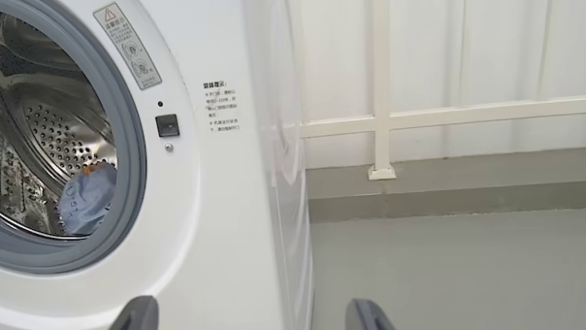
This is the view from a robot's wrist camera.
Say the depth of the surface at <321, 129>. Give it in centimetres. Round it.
Looks like 117 centimetres.
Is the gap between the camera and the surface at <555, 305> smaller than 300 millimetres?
no
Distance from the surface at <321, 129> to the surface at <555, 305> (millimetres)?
~599 millimetres
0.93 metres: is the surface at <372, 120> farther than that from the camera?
yes
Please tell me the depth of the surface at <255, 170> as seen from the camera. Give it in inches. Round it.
Looks like 18 inches.
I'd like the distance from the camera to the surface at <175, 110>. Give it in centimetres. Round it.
Roughly 46 centimetres from the viewpoint.
